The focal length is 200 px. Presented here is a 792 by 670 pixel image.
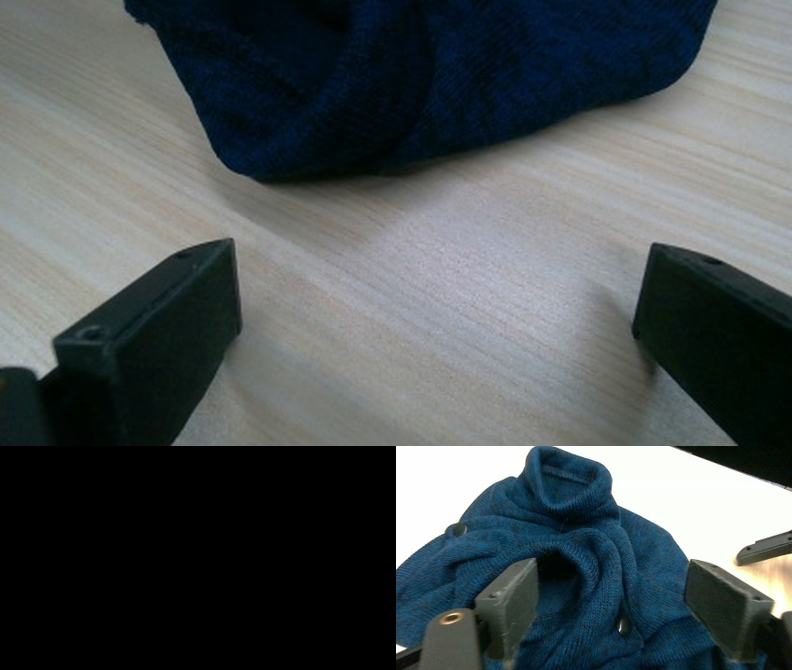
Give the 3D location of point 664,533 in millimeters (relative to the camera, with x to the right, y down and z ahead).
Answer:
(61, -21, 175)

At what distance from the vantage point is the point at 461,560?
0.376 feet

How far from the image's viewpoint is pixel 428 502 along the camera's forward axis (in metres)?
0.190

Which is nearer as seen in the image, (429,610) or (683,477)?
(429,610)

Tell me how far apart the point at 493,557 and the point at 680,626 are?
112mm

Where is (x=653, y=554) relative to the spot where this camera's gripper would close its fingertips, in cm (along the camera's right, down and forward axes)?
(3.9, -1.0, 5.2)

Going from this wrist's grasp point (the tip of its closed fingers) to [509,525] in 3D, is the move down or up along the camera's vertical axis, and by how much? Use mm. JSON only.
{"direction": "up", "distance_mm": 32}

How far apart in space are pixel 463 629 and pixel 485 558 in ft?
0.212

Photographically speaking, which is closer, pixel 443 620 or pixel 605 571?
pixel 443 620

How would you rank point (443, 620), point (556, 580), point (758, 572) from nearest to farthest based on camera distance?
point (443, 620) < point (556, 580) < point (758, 572)

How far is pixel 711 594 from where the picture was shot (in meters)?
0.083

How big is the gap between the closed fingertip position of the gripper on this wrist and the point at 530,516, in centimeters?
8.2

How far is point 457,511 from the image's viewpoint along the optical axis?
0.189 meters

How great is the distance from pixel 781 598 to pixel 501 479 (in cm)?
29.8

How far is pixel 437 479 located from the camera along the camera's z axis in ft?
0.669

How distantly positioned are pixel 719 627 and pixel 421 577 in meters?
0.153

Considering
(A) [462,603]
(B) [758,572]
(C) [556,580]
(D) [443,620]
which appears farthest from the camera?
(B) [758,572]

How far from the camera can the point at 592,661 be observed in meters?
0.113

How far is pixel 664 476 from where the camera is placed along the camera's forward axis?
24.6 centimetres

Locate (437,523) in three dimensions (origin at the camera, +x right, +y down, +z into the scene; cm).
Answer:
(-14.1, -3.1, 18.1)

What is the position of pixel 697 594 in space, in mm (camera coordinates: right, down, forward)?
(47, 16, 91)

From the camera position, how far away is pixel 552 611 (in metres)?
0.110

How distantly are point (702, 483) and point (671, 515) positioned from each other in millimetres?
75

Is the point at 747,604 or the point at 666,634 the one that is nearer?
the point at 747,604

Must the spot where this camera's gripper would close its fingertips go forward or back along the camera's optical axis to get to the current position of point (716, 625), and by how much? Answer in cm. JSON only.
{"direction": "back", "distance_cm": 3.3}

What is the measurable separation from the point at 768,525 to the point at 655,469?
145mm

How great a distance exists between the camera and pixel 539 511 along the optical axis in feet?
0.505
